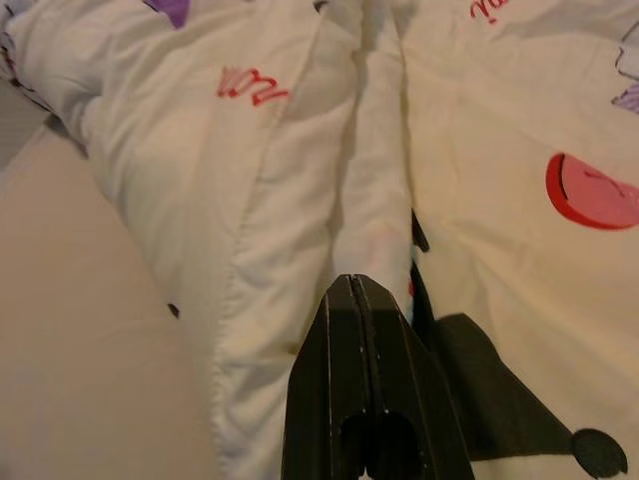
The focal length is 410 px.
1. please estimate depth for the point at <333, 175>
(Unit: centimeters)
21.8 cm
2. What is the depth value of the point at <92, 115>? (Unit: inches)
12.1 in
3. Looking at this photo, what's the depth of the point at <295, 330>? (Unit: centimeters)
16.8 cm
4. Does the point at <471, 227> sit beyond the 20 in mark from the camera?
No
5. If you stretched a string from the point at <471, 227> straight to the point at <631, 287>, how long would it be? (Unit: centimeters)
8.5 cm
